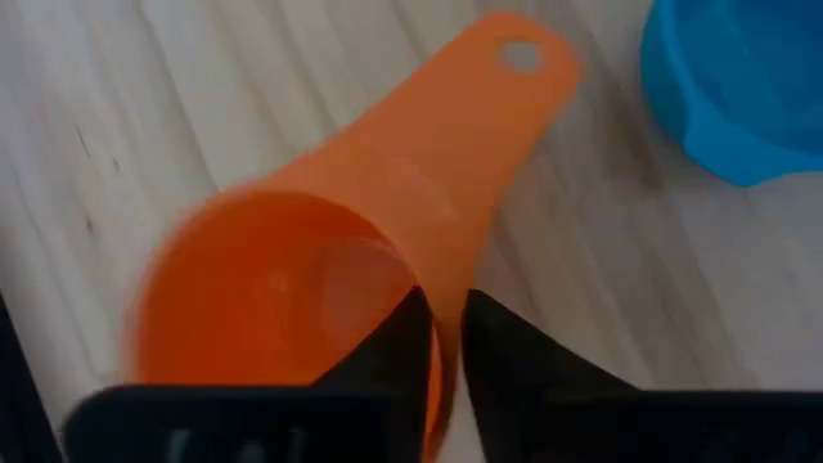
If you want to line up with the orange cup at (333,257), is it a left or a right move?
Left.
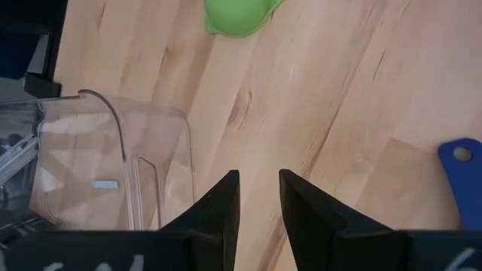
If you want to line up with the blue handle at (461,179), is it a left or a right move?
Right.
